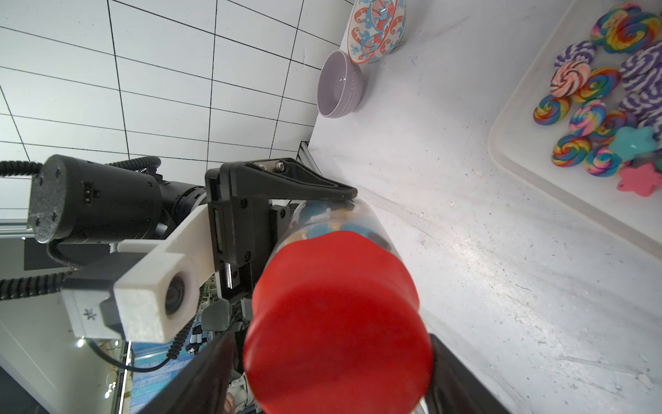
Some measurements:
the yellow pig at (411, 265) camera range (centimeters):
Not in this picture
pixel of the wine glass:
Not in the image
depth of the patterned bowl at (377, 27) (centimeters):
43.4
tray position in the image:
(511, 151)
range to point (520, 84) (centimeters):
25.3
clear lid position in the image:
No clear lid in view
